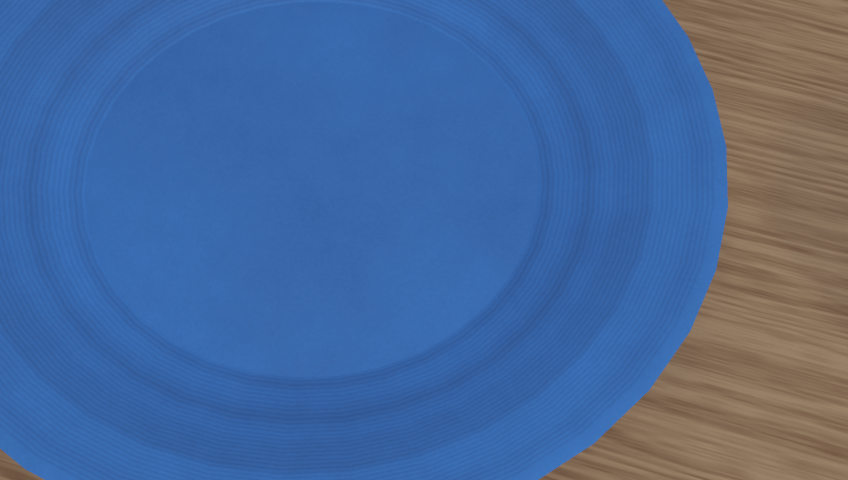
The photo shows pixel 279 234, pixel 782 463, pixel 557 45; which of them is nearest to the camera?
pixel 782 463

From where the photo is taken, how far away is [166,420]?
9.33 inches

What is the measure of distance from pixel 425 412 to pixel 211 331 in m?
0.054

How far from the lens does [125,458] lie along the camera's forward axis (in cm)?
22.7

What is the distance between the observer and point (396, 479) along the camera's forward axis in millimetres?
226

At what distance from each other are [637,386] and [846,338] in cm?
6.4

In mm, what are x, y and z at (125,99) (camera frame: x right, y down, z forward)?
(-77, -36, 290)

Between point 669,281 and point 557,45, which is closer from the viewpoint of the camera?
point 669,281

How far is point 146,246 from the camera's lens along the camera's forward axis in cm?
26.7

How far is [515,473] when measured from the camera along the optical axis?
0.735 ft

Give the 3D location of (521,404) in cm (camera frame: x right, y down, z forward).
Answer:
(2.1, 3.5, 23.8)

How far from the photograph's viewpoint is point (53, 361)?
24.2cm

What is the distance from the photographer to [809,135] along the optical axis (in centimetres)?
29.6

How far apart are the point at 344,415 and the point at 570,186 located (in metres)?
0.081

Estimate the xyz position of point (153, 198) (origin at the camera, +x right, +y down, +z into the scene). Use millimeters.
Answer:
(-66, -10, 274)

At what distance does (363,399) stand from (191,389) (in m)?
0.038

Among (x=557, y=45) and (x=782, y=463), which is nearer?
(x=782, y=463)

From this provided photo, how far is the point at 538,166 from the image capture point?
283 mm

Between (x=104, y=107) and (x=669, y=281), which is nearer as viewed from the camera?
(x=669, y=281)

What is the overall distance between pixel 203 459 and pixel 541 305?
0.272 feet

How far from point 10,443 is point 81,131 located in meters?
0.090

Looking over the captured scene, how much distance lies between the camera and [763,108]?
0.984 feet

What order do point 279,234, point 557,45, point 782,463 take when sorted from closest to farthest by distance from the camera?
point 782,463 < point 279,234 < point 557,45
